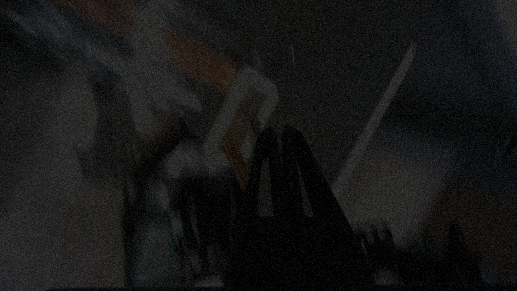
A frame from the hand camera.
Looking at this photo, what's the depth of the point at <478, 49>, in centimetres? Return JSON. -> {"answer_cm": 33.7}
